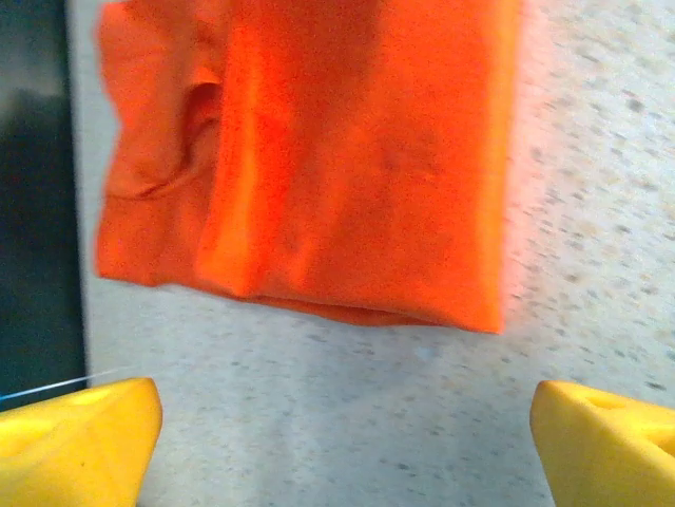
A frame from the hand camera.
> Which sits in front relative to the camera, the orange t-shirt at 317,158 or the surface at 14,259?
orange t-shirt at 317,158
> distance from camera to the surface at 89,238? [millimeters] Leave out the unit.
451
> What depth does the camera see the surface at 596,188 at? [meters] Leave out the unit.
0.159
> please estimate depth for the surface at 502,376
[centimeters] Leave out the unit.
18.4
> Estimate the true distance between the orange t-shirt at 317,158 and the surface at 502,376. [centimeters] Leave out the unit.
13.7
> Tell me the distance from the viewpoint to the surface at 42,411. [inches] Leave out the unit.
3.0
